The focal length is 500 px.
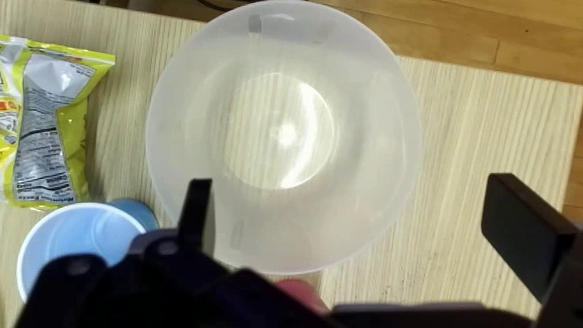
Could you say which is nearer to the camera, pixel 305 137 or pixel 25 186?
pixel 25 186

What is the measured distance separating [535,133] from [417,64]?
12.7 cm

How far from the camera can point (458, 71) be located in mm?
466

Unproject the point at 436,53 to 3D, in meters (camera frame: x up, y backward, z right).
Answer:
(0.270, -1.244, 0.348)

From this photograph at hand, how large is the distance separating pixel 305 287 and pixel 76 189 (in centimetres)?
21.8

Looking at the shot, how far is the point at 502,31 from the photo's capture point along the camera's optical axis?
4.121 ft

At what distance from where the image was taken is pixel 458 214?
0.48 m

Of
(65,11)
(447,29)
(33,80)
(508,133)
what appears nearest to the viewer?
(33,80)

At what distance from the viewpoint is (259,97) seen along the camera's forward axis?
444mm

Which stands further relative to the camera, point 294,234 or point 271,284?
point 294,234

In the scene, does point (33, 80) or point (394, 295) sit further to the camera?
point (394, 295)

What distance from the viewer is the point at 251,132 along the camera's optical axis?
1.466 feet

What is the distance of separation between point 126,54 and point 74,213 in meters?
0.15

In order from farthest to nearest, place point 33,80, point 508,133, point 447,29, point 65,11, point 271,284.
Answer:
1. point 447,29
2. point 508,133
3. point 65,11
4. point 33,80
5. point 271,284

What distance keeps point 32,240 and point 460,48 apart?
1.14 meters

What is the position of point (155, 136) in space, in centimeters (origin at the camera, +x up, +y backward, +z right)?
(2.1, -37.0, -10.2)

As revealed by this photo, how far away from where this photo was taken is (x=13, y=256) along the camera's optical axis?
1.434 ft

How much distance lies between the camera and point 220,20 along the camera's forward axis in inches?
14.79

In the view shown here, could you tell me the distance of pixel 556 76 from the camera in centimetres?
128.5

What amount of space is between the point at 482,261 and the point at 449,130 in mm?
127

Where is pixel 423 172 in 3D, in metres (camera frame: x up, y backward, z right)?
(-0.007, -0.473, 0.120)

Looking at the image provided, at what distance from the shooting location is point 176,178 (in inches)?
15.50

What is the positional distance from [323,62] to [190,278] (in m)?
0.36
